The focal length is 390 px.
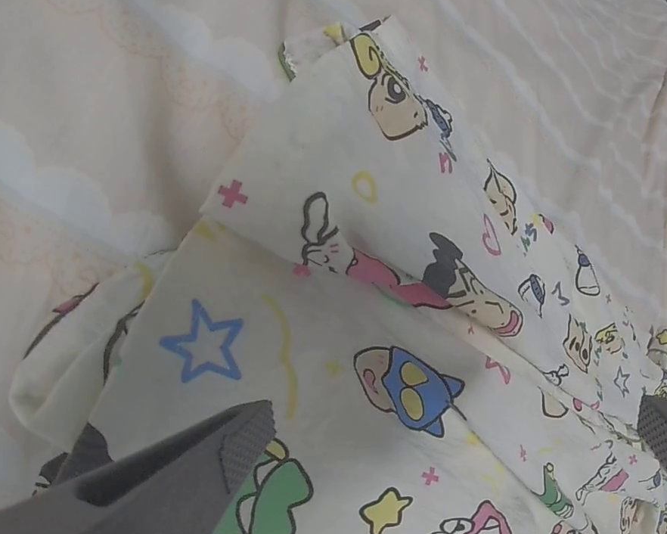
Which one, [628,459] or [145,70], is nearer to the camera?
[145,70]

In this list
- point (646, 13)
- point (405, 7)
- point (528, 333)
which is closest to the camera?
point (528, 333)

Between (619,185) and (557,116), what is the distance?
0.440ft

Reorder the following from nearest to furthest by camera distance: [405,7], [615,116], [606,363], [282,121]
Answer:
[282,121] < [405,7] < [606,363] < [615,116]

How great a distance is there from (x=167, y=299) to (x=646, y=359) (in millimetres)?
367

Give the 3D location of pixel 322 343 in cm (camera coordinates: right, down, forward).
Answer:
(-0.5, 2.8, 14.6)

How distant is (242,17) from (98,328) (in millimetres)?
126

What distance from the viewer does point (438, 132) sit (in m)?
0.162

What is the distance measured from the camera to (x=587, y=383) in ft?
0.695

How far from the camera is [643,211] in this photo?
0.367 metres

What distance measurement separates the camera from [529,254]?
21.0 cm

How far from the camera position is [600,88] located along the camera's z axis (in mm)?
354

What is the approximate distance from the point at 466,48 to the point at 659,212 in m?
0.376

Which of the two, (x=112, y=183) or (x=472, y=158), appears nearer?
(x=112, y=183)

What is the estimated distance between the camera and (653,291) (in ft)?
1.150

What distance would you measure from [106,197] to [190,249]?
3.3cm

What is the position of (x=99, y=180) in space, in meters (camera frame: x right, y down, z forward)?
(-0.076, -0.025, 0.120)

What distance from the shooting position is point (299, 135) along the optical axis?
114mm

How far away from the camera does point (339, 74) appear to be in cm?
11.8

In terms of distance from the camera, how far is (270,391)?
13.3 cm

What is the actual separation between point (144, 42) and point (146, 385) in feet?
0.371

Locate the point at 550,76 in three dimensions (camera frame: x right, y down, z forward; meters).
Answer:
(0.188, -0.172, 0.288)

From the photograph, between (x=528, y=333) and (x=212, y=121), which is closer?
(x=212, y=121)
